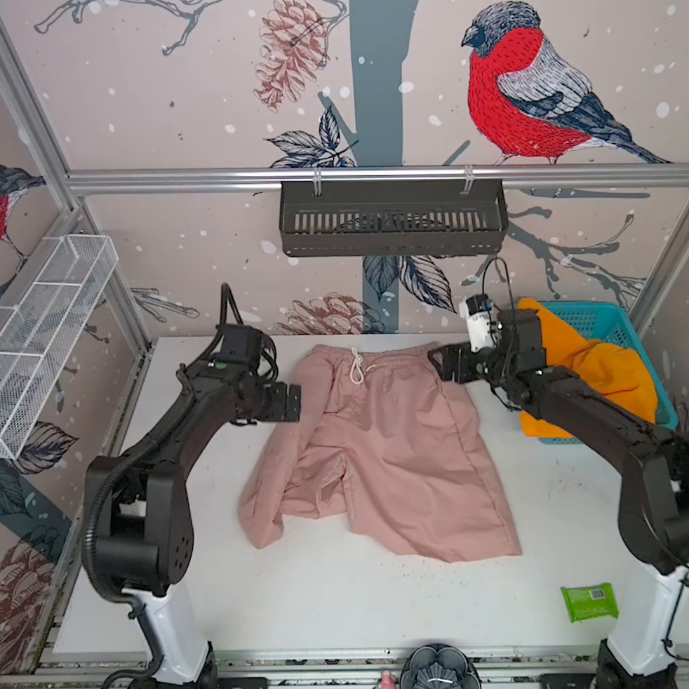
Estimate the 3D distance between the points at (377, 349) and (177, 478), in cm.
76.0
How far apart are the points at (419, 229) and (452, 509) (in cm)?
57.1
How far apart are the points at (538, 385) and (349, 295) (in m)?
0.59
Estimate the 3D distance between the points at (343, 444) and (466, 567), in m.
0.32
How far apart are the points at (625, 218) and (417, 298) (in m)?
0.46
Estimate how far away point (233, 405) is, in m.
0.69
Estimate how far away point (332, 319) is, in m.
1.23
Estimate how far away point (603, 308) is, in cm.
117.4
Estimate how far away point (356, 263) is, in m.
1.12
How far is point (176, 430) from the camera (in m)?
0.56
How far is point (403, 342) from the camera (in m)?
1.21
